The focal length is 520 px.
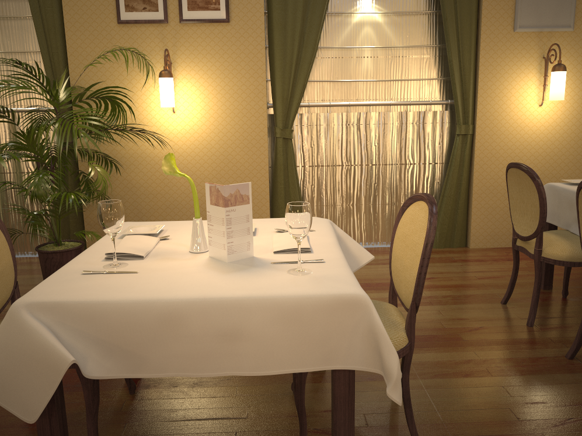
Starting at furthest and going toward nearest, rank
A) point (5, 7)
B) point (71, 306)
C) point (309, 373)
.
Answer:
point (5, 7)
point (309, 373)
point (71, 306)

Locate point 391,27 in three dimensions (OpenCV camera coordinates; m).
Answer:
(0.89, -1.70, 4.58)

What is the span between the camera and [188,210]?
182 inches

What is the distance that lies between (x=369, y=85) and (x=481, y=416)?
323 cm

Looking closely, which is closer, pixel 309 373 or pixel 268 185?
pixel 309 373

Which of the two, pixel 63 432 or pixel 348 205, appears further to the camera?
pixel 348 205

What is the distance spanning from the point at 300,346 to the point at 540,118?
3948 millimetres

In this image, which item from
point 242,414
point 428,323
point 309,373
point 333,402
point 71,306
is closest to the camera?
point 71,306

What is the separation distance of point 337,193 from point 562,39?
2.34m

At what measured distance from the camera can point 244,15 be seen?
4.31 metres

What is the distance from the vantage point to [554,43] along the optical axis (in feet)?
14.0

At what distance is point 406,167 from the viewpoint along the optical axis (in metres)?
4.79

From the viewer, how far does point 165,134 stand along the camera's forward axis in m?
4.48

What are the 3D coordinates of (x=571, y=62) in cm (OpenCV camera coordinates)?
(243, -135, 448)

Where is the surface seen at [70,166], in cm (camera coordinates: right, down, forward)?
(-192, -45, 453)

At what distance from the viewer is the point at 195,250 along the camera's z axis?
1.95 m

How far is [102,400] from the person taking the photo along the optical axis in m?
2.36

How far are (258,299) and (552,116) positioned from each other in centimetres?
406

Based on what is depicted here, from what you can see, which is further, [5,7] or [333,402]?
[5,7]

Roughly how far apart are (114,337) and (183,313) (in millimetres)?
214

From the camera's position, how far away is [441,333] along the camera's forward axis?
2.99 m

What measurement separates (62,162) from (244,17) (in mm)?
1976

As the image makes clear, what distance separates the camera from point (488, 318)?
3181 millimetres
